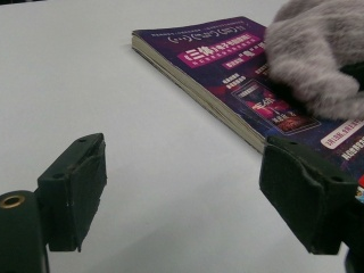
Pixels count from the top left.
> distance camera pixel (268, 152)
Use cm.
9.6 cm
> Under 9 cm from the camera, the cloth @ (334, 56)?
no
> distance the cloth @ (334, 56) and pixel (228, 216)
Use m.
0.163 m
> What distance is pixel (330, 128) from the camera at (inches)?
7.9 in
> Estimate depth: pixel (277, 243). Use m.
0.136 m
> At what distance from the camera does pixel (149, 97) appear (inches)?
8.2 in
